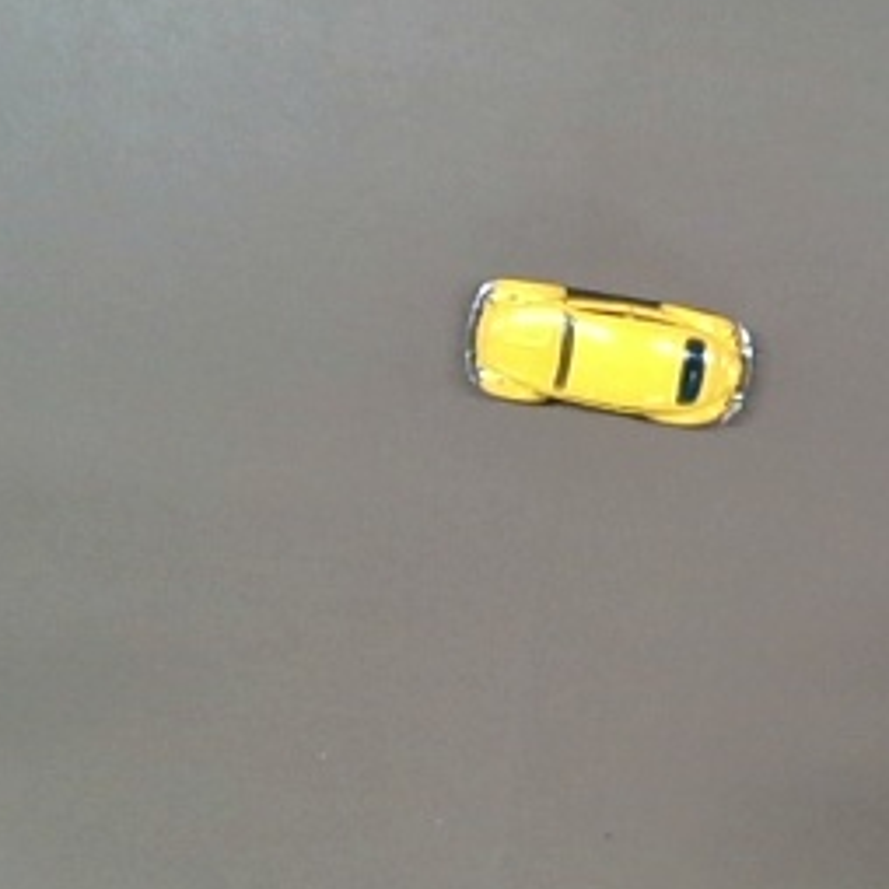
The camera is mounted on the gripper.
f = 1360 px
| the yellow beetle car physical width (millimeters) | 44 |
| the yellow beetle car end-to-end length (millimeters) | 113 |
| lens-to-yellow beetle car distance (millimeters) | 523 |
